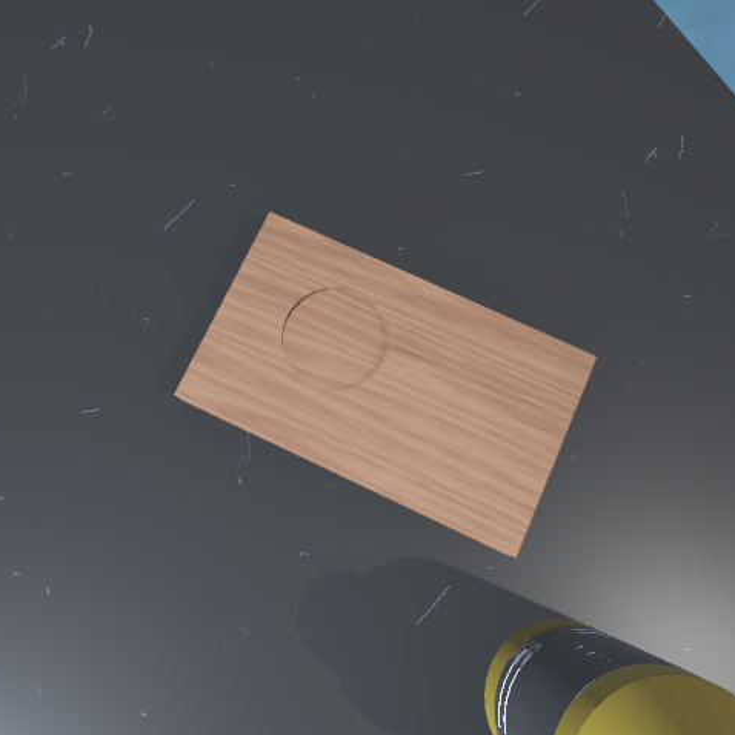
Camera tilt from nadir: 12 deg
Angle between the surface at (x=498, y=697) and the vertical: 0 deg
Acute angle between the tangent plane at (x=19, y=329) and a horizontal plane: 0 deg
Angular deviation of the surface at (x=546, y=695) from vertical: 0 deg
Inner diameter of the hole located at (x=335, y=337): 4 centimeters
